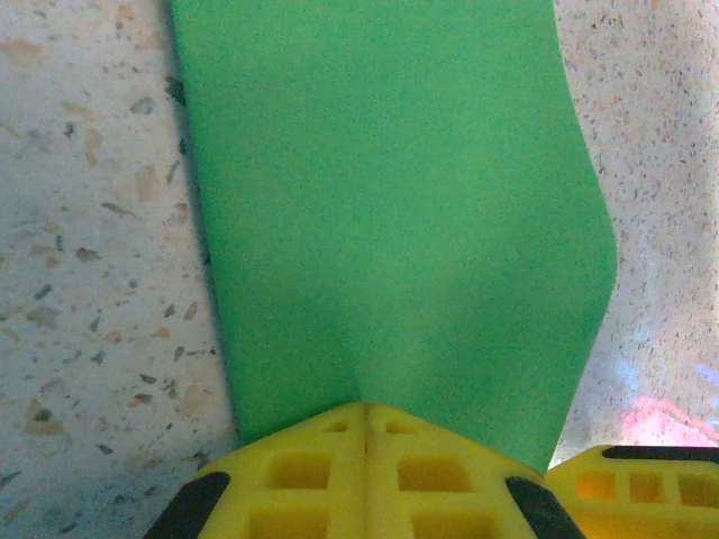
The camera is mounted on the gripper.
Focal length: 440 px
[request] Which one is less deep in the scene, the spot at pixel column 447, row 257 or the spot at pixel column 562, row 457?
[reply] the spot at pixel column 447, row 257
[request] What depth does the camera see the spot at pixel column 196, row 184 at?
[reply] 2.7 inches
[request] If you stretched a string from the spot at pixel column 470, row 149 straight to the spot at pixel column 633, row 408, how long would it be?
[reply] 5.6 inches
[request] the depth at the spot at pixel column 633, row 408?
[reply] 6.9 inches
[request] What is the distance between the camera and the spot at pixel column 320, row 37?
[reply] 3.0 inches
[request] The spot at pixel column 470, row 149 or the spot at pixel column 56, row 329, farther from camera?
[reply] the spot at pixel column 470, row 149
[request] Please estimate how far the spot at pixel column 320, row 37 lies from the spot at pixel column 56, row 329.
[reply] 2.5 inches
